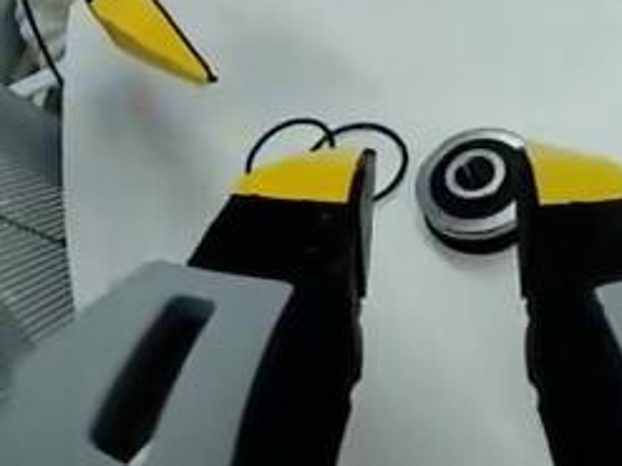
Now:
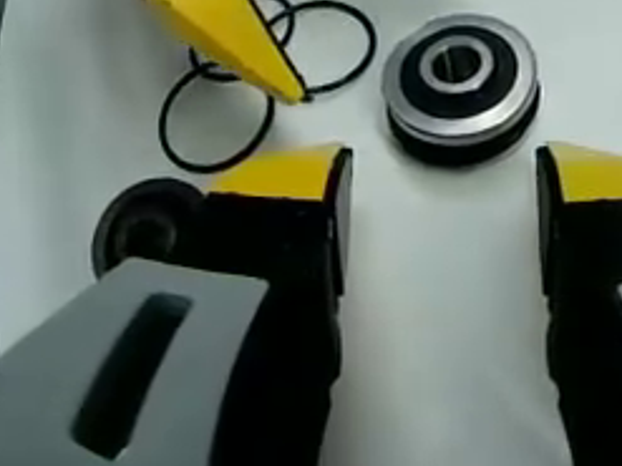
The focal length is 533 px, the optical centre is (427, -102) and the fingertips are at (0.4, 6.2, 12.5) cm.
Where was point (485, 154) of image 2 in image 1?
[504, 244]
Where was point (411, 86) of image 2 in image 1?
[440, 194]
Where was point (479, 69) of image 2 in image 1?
[494, 176]
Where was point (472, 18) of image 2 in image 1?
[485, 131]
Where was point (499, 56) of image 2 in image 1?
[510, 163]
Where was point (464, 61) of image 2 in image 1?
[481, 170]
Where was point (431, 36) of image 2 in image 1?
[453, 150]
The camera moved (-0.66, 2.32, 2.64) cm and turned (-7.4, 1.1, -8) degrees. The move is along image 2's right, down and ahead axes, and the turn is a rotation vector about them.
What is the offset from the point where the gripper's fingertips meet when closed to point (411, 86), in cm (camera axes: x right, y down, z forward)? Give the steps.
Same point in image 1: (440, 194)
Lens distortion: too large to triangulate
Depth by eye ≈ 13.2 cm
Right of the camera ≈ -0.4 cm
Down from the camera ≈ 4.9 cm
Offset = (right, down, depth) − fingertips = (-0.4, 4.9, 13.2) − (0.4, 6.2, 12.5) = (-0.8, -1.3, 0.7) cm
Between the fingers? maybe
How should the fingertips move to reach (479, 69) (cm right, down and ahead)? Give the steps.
Same point in image 1: (494, 176)
Lens distortion: significant, but it mostly cancels in the depth
With the camera's turn undone = (494, 176) rotated by (7.4, -1.1, 8) degrees = (448, 99)
Parallax in x = 448 − 479 = -31 px
Pixels from centre = 448 − 427 = 21 px
Depth = (focal length × move right − pixels from centre × move ahead) ÷ parallax = (533 × (-0.66) − 21 × 2.64) ÷ (-31) = (-351.78 − 55.44) ÷ (-31) = -407.22 ÷ (-31) = 13.1 cm
Right of the camera ≈ 1.3 cm
Down from the camera ≈ 4.4 cm
Offset = (right, down, depth) − fingertips = (1.3, 4.4, 13.1) − (0.4, 6.2, 12.5) = (0.9, -1.8, 0.6) cm
Between the fingers? no
